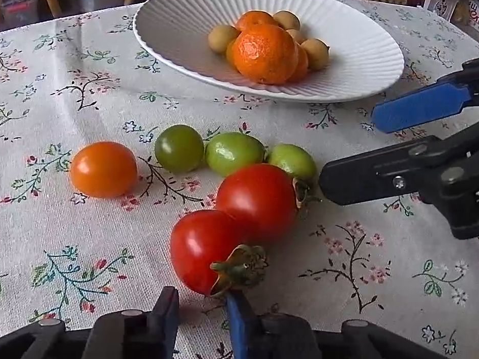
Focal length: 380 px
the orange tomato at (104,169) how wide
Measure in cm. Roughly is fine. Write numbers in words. Four centimetres.
